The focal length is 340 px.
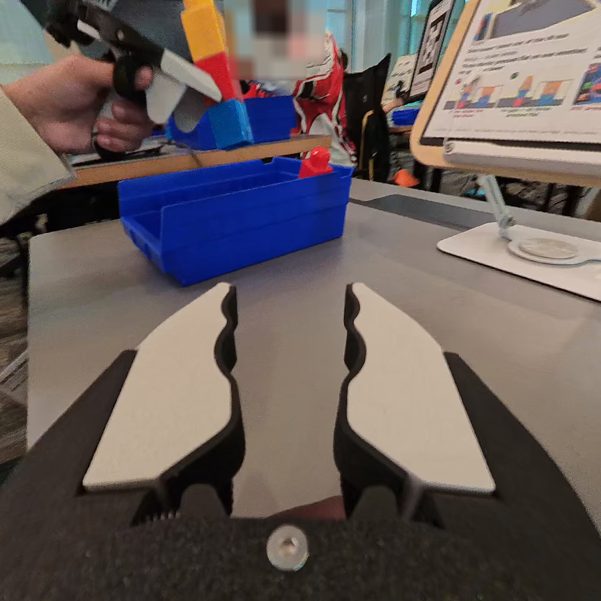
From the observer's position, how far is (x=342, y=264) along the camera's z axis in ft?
1.496

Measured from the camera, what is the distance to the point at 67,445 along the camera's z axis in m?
0.065

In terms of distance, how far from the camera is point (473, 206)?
0.656 m

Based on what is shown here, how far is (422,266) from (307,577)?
43.1cm

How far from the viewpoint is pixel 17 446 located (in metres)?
1.086

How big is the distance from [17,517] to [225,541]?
0.118ft

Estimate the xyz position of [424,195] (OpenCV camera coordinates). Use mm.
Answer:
(265, -224, 750)

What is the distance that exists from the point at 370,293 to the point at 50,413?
0.860 feet

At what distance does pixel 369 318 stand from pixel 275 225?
36.9cm

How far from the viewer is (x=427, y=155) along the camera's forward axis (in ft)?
1.422

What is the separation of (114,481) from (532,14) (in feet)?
1.729

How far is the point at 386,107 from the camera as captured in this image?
3.084 m

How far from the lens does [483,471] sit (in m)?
0.063

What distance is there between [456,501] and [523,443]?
0.021 metres

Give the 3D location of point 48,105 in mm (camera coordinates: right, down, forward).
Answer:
(-243, -187, 328)

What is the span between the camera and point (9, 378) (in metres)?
0.665

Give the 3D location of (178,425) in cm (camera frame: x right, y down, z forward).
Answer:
(-2.6, 2.6, 7.0)

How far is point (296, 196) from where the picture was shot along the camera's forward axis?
45.2 cm
